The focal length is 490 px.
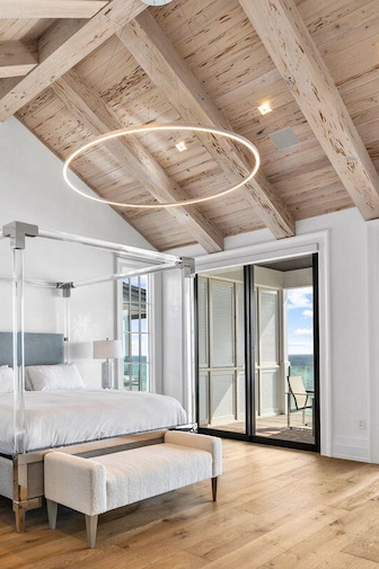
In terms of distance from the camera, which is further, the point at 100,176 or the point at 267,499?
the point at 100,176

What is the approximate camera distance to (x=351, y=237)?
222 inches

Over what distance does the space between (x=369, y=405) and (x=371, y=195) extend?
2.11 metres

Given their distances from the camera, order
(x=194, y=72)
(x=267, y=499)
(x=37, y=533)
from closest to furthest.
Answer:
(x=37, y=533) < (x=267, y=499) < (x=194, y=72)

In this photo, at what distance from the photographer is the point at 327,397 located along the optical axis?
219 inches

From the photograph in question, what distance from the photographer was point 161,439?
389 centimetres

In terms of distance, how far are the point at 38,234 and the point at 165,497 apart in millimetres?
2247

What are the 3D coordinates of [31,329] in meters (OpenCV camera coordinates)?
(-1.90, 0.55, 5.66)

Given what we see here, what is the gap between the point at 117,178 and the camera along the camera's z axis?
6539 millimetres

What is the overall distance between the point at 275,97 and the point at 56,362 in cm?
361

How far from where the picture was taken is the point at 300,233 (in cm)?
603

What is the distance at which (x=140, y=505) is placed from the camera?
3.50 m

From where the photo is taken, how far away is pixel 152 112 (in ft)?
17.8

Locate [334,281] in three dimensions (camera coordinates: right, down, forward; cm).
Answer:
(156, 1, 571)

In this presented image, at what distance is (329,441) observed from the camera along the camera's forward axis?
18.0 ft

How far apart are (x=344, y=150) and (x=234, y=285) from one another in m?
2.51

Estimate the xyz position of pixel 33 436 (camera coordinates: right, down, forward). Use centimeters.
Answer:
(-104, 102, 307)

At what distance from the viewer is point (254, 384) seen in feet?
20.9

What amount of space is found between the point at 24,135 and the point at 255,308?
357cm

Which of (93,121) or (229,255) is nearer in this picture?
(93,121)

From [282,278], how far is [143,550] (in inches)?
173

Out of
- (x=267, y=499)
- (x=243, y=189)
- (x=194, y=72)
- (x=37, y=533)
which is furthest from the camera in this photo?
(x=243, y=189)
